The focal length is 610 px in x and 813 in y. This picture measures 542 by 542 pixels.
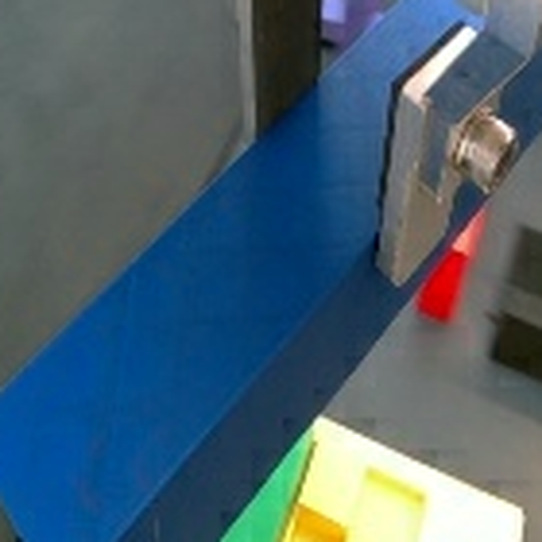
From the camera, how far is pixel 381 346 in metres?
0.488

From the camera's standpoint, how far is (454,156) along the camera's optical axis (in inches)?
4.63

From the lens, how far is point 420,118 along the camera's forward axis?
0.115 m

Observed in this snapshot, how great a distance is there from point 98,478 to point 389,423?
360 mm

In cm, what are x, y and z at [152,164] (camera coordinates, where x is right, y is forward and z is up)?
(-10.1, 53.1, 6.8)

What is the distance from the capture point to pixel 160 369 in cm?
13.1

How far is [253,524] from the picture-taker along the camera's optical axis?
337 millimetres

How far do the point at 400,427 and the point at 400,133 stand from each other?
355mm

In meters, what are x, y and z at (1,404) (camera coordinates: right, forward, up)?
(-0.057, 0.131, -0.021)

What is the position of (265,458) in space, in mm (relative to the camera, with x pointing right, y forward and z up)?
(-1, 144, -34)

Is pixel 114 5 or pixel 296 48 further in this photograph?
pixel 114 5

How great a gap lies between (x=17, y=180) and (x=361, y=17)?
322 mm

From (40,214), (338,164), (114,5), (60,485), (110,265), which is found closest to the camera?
(60,485)

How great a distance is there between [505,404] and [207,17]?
0.382m

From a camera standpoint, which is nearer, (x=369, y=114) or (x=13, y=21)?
(x=369, y=114)

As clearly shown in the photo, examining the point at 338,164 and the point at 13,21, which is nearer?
the point at 338,164

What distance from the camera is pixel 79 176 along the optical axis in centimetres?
48.1

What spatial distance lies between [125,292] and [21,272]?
330 millimetres

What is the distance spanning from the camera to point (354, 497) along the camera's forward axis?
37.2 cm

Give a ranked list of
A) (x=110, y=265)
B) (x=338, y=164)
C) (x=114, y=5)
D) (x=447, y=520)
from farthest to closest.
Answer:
1. (x=114, y=5)
2. (x=110, y=265)
3. (x=447, y=520)
4. (x=338, y=164)

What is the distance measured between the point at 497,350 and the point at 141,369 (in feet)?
1.312

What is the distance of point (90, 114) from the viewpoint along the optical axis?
1.621 ft

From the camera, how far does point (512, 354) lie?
46.6 centimetres
